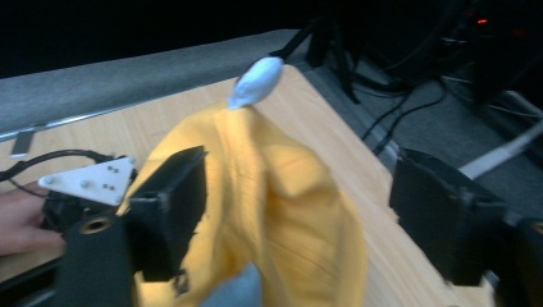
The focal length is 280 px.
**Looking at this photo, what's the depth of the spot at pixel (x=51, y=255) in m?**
around 0.35 m

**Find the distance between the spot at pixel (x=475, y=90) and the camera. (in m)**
around 1.52 m

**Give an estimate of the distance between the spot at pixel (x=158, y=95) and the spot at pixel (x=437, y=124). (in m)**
around 1.47 m

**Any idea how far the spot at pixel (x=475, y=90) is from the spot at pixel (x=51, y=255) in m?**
around 1.90 m

